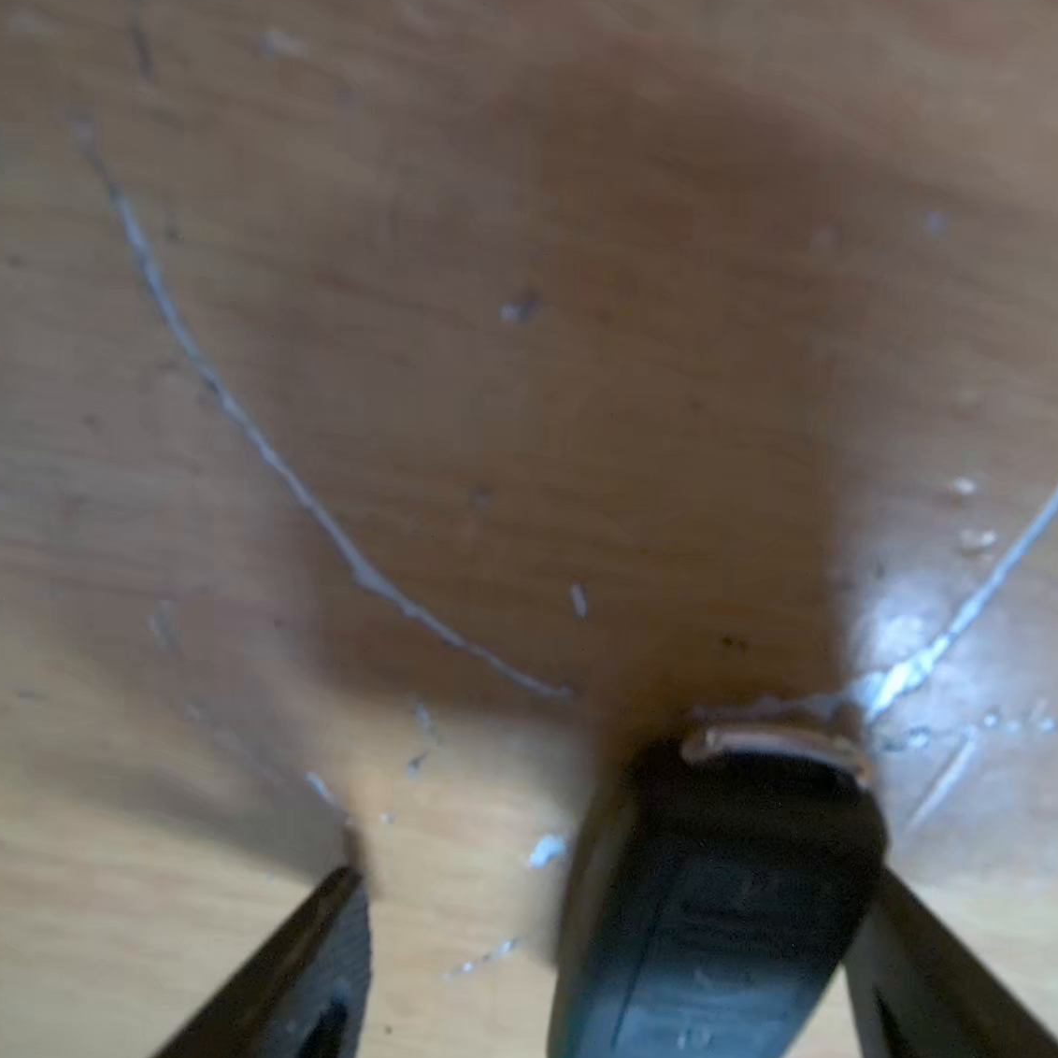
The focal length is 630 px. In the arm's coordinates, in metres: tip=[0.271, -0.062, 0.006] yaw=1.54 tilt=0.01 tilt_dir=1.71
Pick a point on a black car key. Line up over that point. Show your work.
Black car key: pixel (732, 846)
Going straight down, the gripper lands at: (595, 894)
Gap right in the image: about 0.014 m
Gap up in the image: about 0.028 m
Image right, in the arm's axes = (cos(yaw), sin(yaw)) = (cos(1.54), sin(1.54)) = (0.031, 1.000)
Image up, in the arm's axes = (-sin(yaw), cos(yaw)) = (-1.000, 0.031)
Move = gap right * image right + gap up * image up = 0.014 * (0.031, 1.000) + 0.028 * (-1.000, 0.031) = (-0.028, 0.015) m
Target = tip + move = (0.271, -0.062) + (-0.028, 0.015) = (0.243, -0.047) m
Distance to move = sqrt((-0.028)^2 + 0.015^2) = 0.032 m
Lined up before the move (within 0.02 m)? 0.032 >= 0.02, so no
